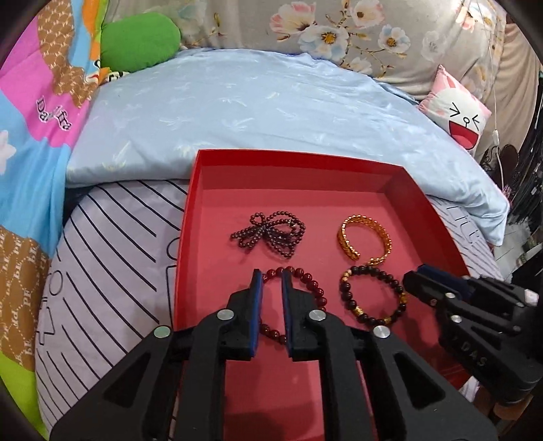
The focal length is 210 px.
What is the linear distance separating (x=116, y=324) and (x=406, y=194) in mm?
317

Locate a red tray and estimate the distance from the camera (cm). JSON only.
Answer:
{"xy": [424, 200], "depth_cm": 18.7}

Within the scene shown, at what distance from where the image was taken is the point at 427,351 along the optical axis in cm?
12.1

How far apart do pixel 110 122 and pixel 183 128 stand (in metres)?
0.129

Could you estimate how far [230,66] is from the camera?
18.43 inches

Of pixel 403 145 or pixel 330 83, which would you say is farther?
pixel 330 83

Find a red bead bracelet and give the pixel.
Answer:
(312, 287)

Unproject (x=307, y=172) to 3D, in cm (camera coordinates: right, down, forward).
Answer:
(3.6, -4.9, 20.7)

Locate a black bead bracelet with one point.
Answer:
(371, 293)

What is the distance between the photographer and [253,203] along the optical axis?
20.0 centimetres

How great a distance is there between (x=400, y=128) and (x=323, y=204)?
34.9cm

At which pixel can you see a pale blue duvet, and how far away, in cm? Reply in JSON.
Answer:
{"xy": [257, 112], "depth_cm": 26.6}

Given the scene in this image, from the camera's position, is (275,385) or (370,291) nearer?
(275,385)

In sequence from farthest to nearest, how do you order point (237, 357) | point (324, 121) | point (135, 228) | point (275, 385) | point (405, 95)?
point (405, 95) → point (324, 121) → point (135, 228) → point (275, 385) → point (237, 357)

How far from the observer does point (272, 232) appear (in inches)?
6.99

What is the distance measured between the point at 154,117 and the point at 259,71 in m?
0.370

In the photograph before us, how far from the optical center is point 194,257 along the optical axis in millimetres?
146

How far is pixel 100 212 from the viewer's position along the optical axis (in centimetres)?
16.6

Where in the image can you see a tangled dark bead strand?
[272, 232]

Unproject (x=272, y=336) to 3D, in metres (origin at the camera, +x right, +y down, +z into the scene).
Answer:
(0.001, 0.079, 0.126)

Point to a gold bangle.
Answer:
(364,238)

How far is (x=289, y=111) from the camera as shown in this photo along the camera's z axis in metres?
0.287

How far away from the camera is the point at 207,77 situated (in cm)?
36.4
